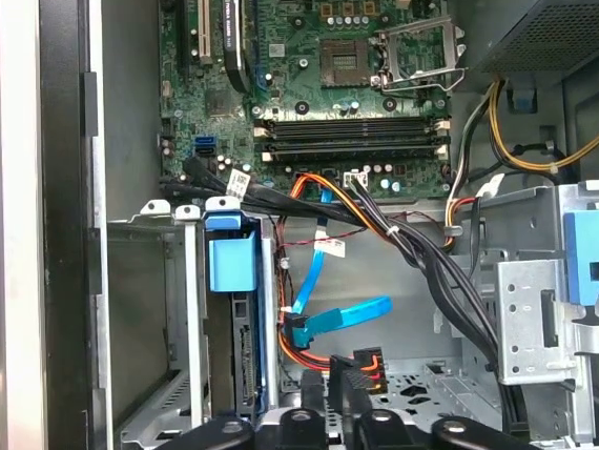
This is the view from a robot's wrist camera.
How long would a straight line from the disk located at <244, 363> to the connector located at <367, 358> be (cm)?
6.4 cm
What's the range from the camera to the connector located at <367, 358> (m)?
0.220 m
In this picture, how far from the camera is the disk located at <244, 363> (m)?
0.213 m
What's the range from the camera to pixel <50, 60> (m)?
0.198 m
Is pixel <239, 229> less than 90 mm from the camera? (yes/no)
no
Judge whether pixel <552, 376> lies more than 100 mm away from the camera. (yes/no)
yes
